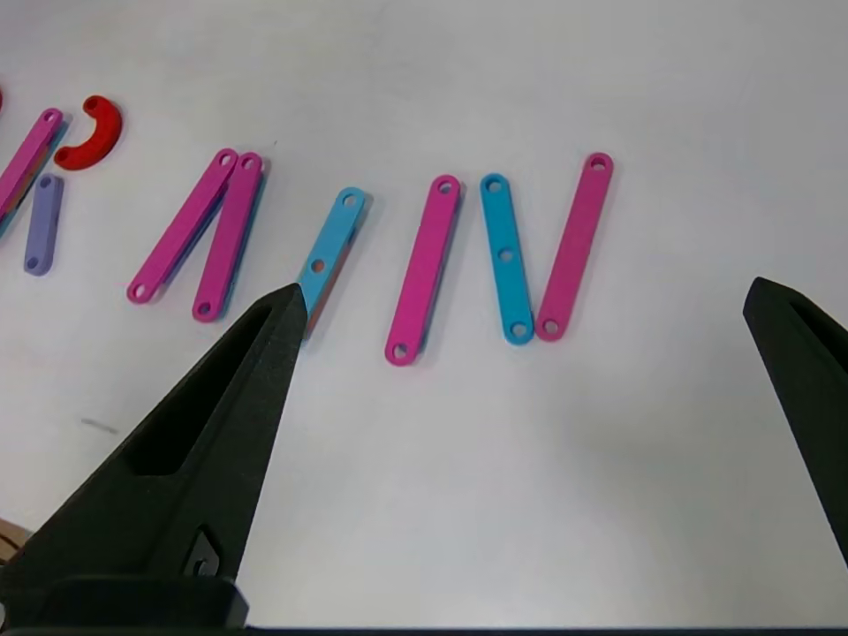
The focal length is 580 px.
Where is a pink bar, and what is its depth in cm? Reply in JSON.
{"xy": [431, 241], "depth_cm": 36.0}
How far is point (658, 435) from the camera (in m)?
0.308
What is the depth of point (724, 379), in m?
0.311
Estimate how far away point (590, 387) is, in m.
0.324
